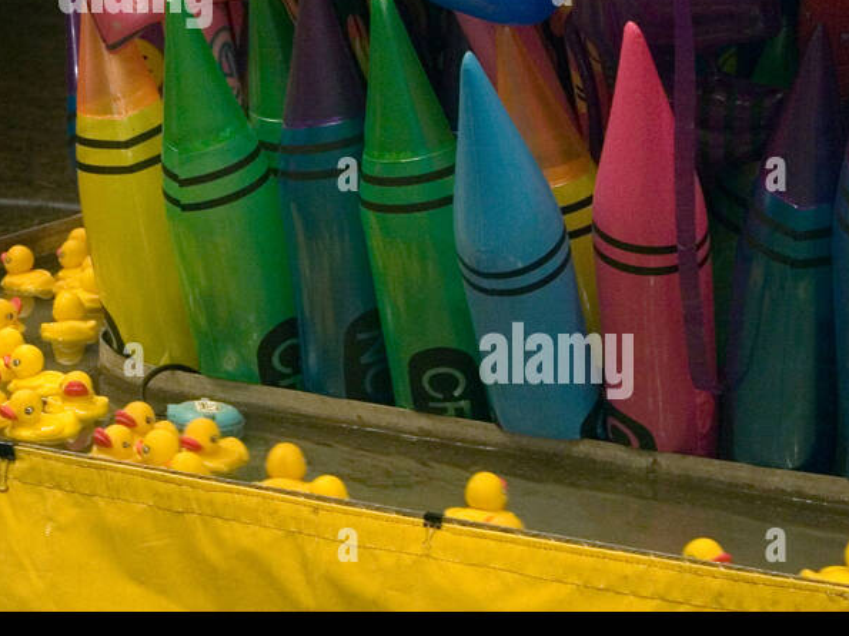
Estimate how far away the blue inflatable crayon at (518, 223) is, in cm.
211.3
